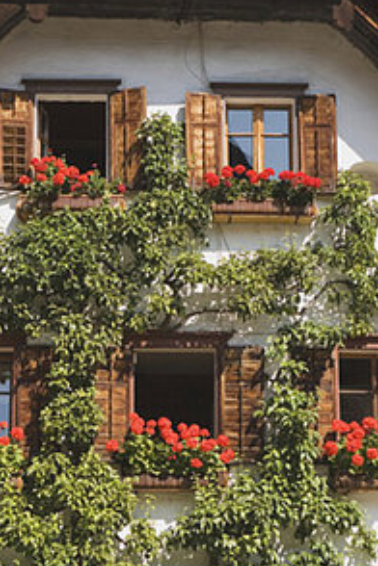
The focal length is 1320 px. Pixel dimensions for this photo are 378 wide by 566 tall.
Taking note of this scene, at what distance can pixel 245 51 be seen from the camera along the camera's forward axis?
1524 cm

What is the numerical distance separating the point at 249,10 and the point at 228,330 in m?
3.62

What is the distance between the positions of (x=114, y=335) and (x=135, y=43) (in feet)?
11.2

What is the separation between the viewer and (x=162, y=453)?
13834 mm

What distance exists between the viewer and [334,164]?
14.9 meters

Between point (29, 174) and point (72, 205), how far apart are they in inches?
23.8

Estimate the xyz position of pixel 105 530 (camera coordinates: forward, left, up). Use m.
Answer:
(13.51, 0.87, -2.55)

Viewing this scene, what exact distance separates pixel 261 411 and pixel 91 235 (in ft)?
8.62

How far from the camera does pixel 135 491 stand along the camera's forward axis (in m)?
13.9

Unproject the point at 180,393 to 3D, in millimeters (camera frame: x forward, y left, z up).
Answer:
(16909, 111, -1419)

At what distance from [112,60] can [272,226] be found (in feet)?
8.56

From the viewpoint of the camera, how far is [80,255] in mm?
14166

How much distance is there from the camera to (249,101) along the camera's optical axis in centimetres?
1516

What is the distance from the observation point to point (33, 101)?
14963mm

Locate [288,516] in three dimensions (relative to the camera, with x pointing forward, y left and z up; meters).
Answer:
(13.64, -1.04, -2.43)

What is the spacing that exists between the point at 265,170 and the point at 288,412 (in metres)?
2.71

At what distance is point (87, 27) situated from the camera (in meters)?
15.2

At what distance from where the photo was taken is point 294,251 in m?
14.4
